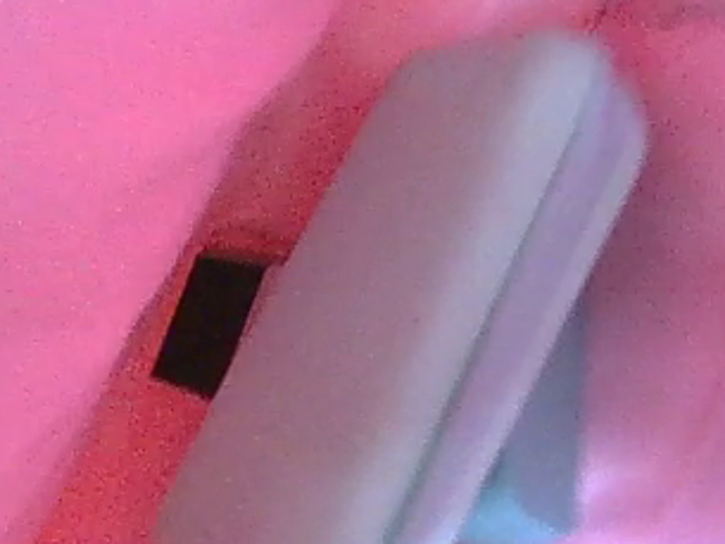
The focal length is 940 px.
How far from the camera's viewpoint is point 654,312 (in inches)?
9.32

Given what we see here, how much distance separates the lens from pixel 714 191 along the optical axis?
0.229 m

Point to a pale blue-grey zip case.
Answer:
[405, 357]

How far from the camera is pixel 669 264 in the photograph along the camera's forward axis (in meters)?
0.236

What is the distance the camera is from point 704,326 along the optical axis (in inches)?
8.98
